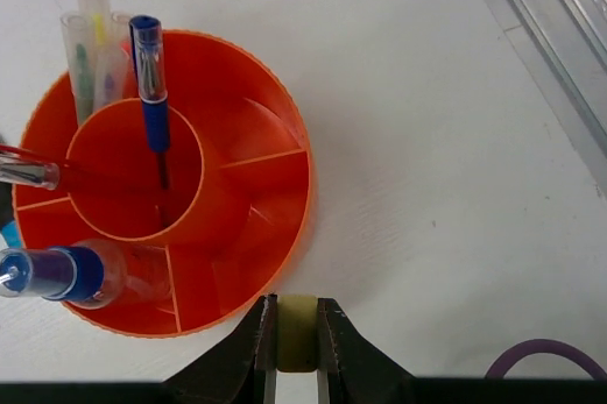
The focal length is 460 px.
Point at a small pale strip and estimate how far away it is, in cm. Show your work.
Position in the image: (297, 333)
Opposite edges: (297, 295), (297, 371)
Size in the image = 371 - 295 = 76 px
Real size ≈ 2.2 cm
Depth = focal length × real size / size in the image = 460 × 2.2 / 76 = 13.3 cm
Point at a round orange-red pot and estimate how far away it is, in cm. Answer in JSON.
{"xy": [167, 188], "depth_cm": 23.5}
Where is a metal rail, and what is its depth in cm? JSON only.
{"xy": [593, 71], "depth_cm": 30.9}
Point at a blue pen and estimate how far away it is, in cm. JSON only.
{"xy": [150, 84], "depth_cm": 17.3}
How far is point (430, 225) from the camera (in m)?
0.295
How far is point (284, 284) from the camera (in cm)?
30.0
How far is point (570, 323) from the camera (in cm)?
28.3
